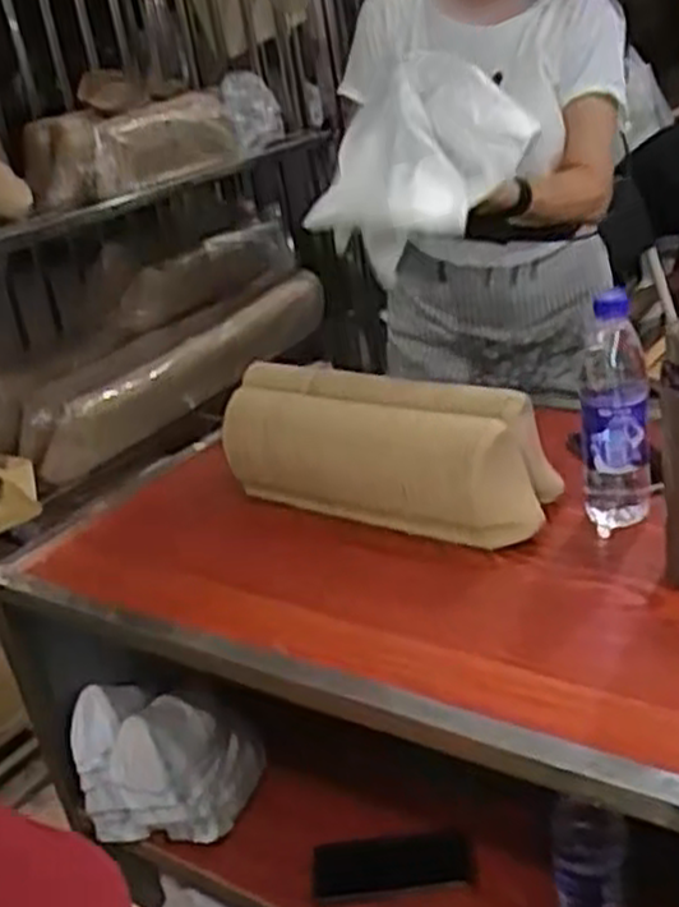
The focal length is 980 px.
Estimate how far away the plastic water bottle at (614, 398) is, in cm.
95.1
